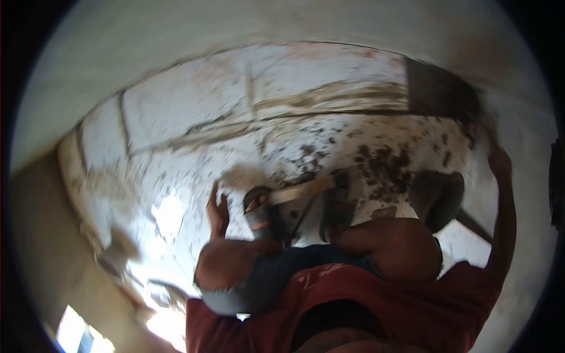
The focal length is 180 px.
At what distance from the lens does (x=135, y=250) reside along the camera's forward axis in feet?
2.214

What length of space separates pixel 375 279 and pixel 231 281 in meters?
0.185

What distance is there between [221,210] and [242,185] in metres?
0.127

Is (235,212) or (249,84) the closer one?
(249,84)

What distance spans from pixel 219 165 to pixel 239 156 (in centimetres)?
7.0

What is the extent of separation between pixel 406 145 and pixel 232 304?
0.655m

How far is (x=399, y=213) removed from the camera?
625 millimetres

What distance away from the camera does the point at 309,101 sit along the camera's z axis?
468mm

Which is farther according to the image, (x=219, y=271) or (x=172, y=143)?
(x=172, y=143)

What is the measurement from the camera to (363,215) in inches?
24.36

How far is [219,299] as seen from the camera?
17.9 centimetres

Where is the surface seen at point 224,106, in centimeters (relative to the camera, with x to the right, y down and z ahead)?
(-17.9, -22.2, 46.0)

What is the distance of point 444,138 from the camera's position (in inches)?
20.11

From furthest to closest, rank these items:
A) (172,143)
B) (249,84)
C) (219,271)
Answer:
(172,143) > (249,84) > (219,271)

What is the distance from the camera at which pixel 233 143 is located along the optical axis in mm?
505

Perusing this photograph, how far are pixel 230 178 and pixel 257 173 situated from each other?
0.089 meters

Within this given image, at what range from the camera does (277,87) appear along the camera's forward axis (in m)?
0.445

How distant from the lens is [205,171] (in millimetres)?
534

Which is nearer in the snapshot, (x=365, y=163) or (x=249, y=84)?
(x=249, y=84)

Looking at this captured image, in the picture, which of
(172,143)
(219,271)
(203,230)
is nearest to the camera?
(219,271)

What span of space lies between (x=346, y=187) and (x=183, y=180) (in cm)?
52.3

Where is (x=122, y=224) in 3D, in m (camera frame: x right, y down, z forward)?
(-0.843, 0.204, 0.618)

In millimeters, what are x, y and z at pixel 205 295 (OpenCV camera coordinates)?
(-105, 144, 184)
